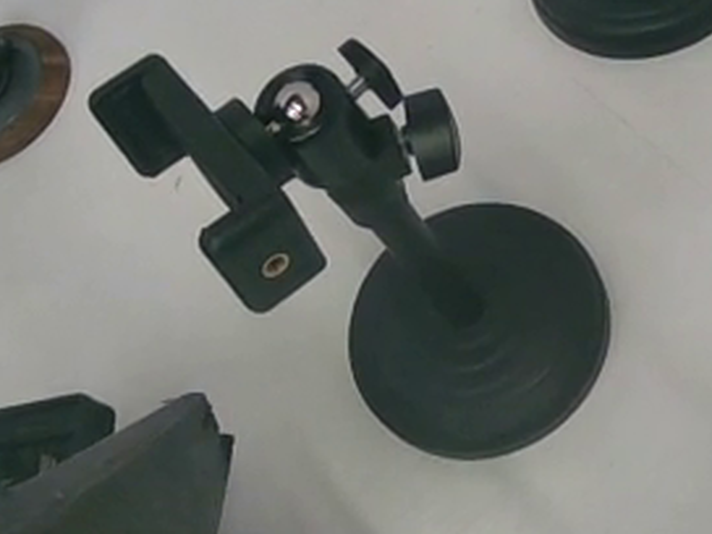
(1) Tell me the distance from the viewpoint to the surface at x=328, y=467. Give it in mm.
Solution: 434
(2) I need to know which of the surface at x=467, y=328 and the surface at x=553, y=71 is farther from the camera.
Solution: surface at x=553, y=71
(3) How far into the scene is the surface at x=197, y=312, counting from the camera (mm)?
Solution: 494
